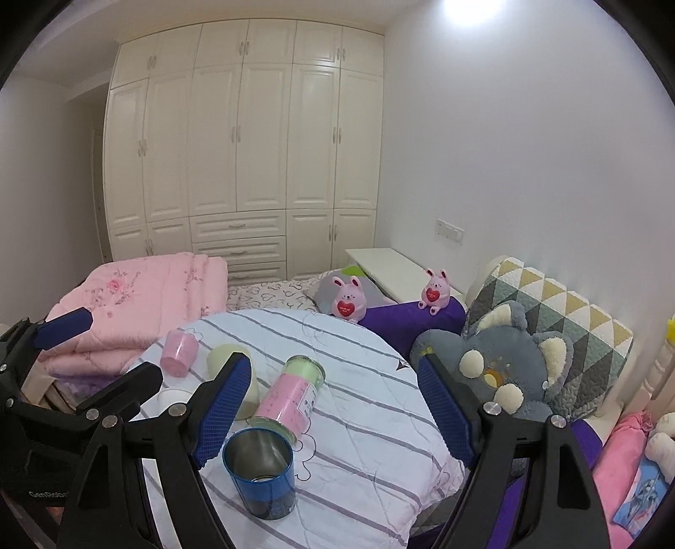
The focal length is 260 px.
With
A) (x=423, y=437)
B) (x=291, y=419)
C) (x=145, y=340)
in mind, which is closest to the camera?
(x=291, y=419)

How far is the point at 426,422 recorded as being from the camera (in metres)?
0.344

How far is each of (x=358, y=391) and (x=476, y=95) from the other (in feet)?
4.760

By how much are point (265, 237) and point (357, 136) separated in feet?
3.751

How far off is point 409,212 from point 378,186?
0.530 metres

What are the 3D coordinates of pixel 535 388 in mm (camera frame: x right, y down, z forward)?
(571, 276, 526)

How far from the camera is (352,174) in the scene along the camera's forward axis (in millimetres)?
2022

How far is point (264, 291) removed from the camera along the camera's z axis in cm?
165.2

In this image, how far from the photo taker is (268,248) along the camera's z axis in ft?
6.846

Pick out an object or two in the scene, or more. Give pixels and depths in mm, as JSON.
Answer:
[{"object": "grey plush cat", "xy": [502, 372], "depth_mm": 621}, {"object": "small pink cup", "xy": [179, 352], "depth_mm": 390}]

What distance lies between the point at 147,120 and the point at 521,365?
2.609 m

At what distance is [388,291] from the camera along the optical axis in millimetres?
1345

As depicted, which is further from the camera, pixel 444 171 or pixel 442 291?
pixel 444 171

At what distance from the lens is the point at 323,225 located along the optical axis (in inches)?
84.63

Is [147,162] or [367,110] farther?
[367,110]

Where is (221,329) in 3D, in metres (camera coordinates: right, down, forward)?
(-0.247, 0.088, 0.539)

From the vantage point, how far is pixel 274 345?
0.508 metres

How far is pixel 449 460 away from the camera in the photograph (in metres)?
0.308
